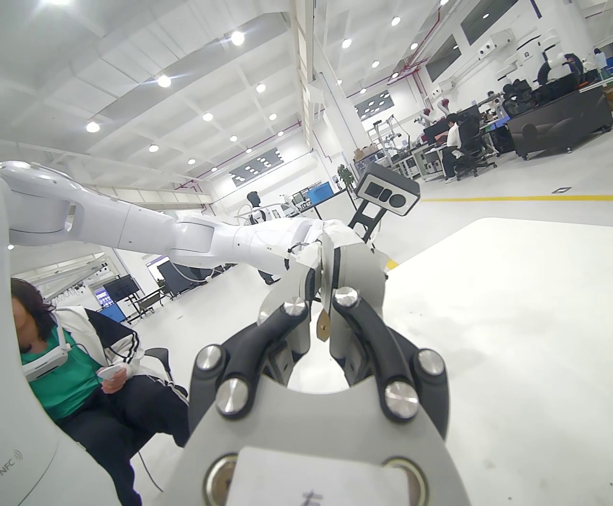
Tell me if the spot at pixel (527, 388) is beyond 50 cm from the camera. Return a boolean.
false
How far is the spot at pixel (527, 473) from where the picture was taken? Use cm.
I'd estimate 15.9 cm.
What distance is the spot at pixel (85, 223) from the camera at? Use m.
Around 0.390 m.
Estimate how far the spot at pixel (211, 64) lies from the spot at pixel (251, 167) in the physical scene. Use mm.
Best guess: 3557 mm.
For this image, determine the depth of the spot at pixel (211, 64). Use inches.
Close to 128.3 in.
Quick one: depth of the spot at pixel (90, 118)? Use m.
The spot at pixel (90, 118) sits about 3.124 m away.
